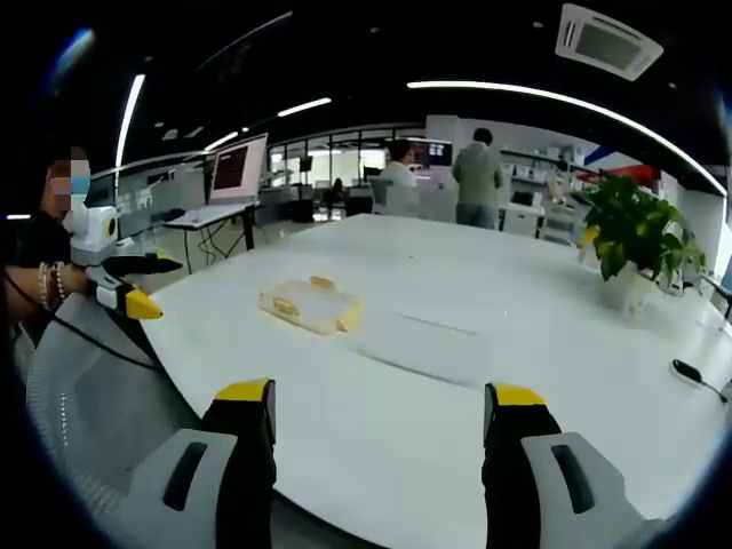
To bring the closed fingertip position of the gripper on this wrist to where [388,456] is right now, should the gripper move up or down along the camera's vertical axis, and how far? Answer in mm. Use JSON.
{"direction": "down", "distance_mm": 104}

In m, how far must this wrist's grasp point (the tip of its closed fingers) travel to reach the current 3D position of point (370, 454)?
0.115

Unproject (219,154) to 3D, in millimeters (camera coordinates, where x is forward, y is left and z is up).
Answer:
(780, 668, 532)

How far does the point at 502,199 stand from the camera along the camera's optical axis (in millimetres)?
2597

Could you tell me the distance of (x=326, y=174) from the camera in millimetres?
5586

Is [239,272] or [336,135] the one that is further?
[336,135]

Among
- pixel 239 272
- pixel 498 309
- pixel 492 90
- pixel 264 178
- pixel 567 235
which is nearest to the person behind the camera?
pixel 498 309

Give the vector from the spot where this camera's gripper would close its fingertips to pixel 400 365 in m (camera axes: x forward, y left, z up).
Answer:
(0.161, -0.021, -0.053)

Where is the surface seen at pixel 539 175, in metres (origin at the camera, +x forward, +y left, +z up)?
(4.202, -3.726, 2.348)

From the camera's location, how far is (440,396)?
0.240 m

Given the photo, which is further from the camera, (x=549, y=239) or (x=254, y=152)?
(x=549, y=239)

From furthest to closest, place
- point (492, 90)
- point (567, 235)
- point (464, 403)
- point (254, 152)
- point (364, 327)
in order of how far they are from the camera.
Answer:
point (492, 90)
point (567, 235)
point (254, 152)
point (364, 327)
point (464, 403)

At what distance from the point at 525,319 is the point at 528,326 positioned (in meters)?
0.021

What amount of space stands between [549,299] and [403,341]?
368mm

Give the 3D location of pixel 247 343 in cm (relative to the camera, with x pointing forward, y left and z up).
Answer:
(31.2, 18.6, -9.5)

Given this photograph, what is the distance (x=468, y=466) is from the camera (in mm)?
157

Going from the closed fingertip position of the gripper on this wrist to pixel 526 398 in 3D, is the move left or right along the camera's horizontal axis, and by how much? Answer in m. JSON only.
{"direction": "right", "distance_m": 0.052}

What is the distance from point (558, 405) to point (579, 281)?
51.8 centimetres

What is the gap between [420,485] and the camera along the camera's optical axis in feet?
0.476

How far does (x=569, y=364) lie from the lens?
25.6 centimetres

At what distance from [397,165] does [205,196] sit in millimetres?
5560

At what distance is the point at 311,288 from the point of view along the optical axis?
0.442 metres

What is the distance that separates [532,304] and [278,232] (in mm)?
4586

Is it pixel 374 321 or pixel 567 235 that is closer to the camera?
pixel 374 321

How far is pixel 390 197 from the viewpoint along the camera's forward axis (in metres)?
1.545

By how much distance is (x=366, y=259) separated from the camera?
0.644m

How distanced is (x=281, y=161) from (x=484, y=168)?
5182mm
